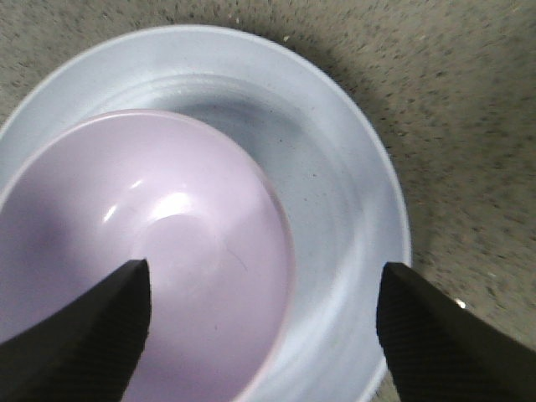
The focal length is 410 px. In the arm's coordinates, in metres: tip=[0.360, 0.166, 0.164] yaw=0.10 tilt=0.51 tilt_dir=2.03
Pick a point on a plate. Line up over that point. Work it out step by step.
Plate: at (229, 79)
Where the gripper would land: (287, 276)
Error right in the image: about -0.037 m
Error up in the image: about 0.098 m
Image right, in the arm's axes = (cos(yaw), sin(yaw)) = (cos(0.10), sin(0.10)) = (0.995, 0.100)
Image up, in the arm's axes = (-sin(yaw), cos(yaw)) = (-0.100, 0.995)
Move = error right * image right + error up * image up = -0.037 * (0.995, 0.100) + 0.098 * (-0.100, 0.995) = (-0.047, 0.094) m
Target = tip + move = (0.360, 0.166) + (-0.047, 0.094) = (0.313, 0.260) m
Length of the move = sqrt((-0.047)^2 + 0.094^2) = 0.105 m
Already lined up (within 0.02 m)? 0.105 >= 0.02, so no
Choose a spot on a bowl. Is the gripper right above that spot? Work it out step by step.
Bowl: at (152, 184)
Where the gripper would land: (287, 276)
Error right in the image: about -0.078 m
Error up in the image: about 0.041 m
Image right, in the arm's axes = (cos(yaw), sin(yaw)) = (cos(0.10), sin(0.10)) = (0.995, 0.100)
Image up, in the arm's axes = (-sin(yaw), cos(yaw)) = (-0.100, 0.995)
Move = error right * image right + error up * image up = -0.078 * (0.995, 0.100) + 0.041 * (-0.100, 0.995) = (-0.082, 0.033) m
Target = tip + move = (0.360, 0.166) + (-0.082, 0.033) = (0.278, 0.199) m
Length of the move = sqrt((-0.082)^2 + 0.033^2) = 0.088 m
Lined up (within 0.02 m)? 0.088 >= 0.02, so no
